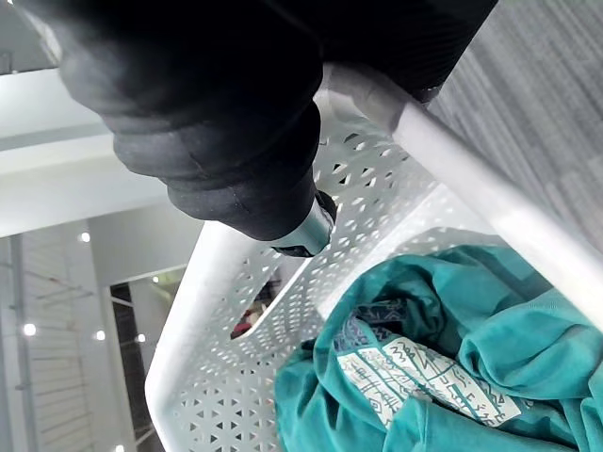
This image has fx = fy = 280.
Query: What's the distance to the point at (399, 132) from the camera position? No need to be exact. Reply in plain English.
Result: I'd say 7 centimetres.
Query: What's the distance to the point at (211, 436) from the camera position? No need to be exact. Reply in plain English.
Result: I'd say 21 centimetres.
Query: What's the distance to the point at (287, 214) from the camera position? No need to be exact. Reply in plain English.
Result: I'd say 7 centimetres.
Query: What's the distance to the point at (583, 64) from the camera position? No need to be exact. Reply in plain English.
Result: I'd say 58 centimetres.
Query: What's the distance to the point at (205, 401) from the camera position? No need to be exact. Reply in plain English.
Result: I'd say 22 centimetres.
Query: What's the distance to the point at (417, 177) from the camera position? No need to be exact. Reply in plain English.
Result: I'd say 16 centimetres.
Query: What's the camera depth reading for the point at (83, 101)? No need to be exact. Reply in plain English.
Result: Depth: 5 centimetres.
